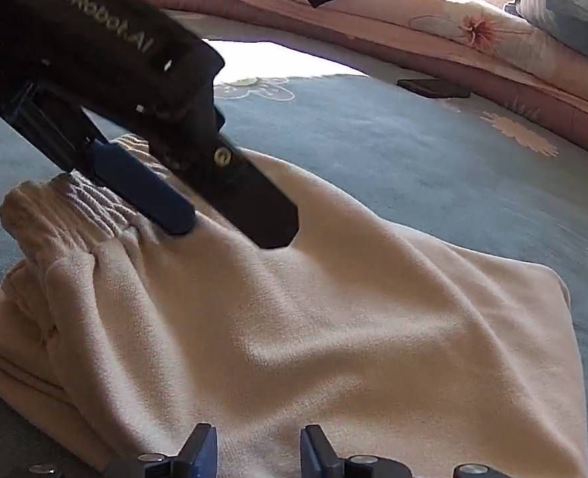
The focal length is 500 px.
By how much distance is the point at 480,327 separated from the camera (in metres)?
0.222

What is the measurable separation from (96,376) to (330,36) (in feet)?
3.362

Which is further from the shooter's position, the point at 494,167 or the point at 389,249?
the point at 494,167

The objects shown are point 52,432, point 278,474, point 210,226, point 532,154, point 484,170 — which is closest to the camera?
point 278,474

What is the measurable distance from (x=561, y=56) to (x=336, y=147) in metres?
0.659

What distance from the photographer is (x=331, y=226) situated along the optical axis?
265 millimetres

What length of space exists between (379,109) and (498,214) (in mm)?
259

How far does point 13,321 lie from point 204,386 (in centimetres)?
11.0

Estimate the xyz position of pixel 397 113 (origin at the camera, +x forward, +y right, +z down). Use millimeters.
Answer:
(663, 143, -175)

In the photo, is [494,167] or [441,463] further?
[494,167]

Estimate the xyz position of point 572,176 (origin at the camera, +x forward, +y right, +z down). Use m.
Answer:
(0.664, 0.416, -0.109)

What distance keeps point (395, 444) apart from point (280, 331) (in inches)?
2.33

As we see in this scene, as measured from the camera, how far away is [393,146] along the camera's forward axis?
545mm

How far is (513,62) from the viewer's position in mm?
893

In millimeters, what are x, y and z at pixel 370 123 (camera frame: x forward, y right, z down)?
(595, 93, -143)

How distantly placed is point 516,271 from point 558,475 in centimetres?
15.6

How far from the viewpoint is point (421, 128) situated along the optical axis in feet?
2.063

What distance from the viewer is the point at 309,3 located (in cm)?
99.5

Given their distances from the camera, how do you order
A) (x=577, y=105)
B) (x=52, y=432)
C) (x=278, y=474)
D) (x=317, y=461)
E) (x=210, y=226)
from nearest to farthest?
(x=317, y=461) < (x=278, y=474) < (x=52, y=432) < (x=210, y=226) < (x=577, y=105)

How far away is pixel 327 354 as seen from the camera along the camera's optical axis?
0.576 ft

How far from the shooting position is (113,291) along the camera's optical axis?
17.4cm

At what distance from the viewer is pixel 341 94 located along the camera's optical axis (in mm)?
685

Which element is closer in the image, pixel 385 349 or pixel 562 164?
pixel 385 349
